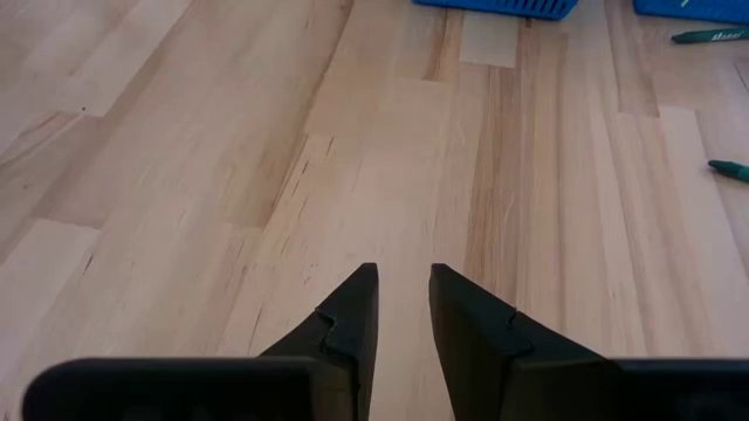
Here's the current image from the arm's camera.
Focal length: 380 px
In your own frame, how far and which ways do you need to move to touch the green crayon seen at (729, 168)? Answer in a sentence. Answer: To bring the fingertips to the green crayon seen at (729, 168), the gripper must move 20.4 cm to the right, 0.1 cm up and 12.5 cm forward.
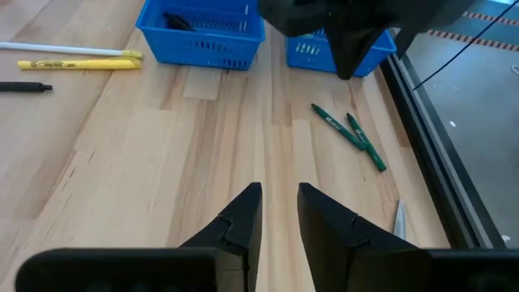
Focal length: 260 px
In your own frame, how far and which ways do you need to move to touch the long white pencil seen at (13, 45)? Answer in a sentence. Answer: To bring the fingertips to the long white pencil seen at (13, 45), the gripper must move 31.6 cm to the left, 6.0 cm up and 25.5 cm forward.
